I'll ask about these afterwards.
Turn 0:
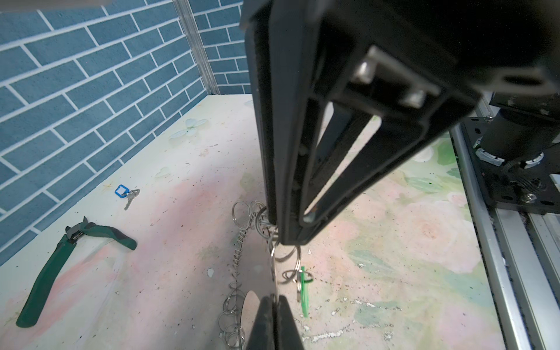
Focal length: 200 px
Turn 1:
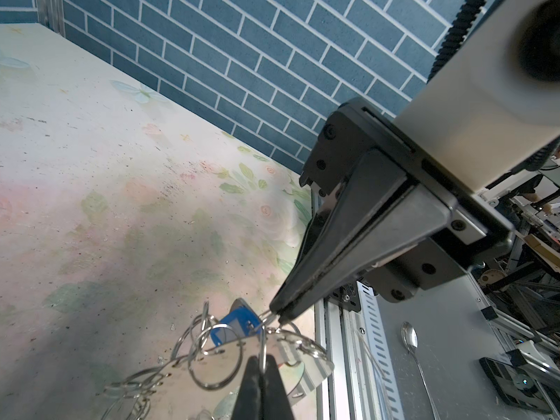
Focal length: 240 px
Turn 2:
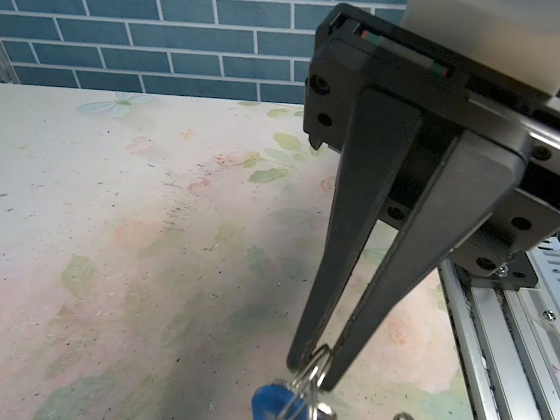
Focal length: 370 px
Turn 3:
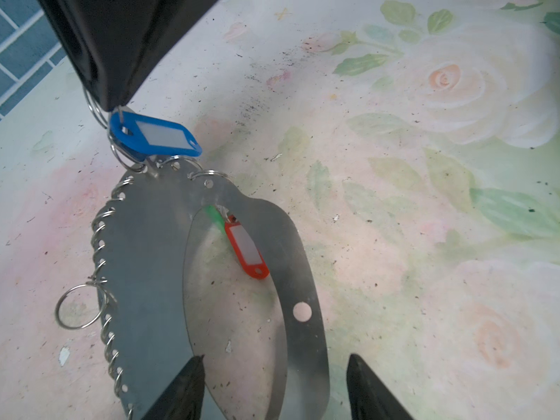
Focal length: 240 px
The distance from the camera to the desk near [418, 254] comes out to 0.156 m.
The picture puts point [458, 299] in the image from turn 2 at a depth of 0.325 m.
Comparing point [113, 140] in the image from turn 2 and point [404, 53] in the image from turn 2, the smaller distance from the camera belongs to point [404, 53] in the image from turn 2.
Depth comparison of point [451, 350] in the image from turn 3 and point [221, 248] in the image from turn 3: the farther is point [221, 248] in the image from turn 3.
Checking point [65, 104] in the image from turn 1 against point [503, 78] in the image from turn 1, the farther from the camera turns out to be point [65, 104] in the image from turn 1.
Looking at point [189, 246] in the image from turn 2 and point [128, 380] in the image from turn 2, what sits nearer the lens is point [128, 380] in the image from turn 2.
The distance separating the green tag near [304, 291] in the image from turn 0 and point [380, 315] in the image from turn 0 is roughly 0.081 m.
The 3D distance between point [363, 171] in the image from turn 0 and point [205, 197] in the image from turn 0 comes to 0.338 m.
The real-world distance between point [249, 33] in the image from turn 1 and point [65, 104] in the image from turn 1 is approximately 0.389 m.
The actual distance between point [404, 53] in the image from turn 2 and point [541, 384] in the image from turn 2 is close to 0.276 m.
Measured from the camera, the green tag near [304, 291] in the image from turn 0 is 0.233 m away.
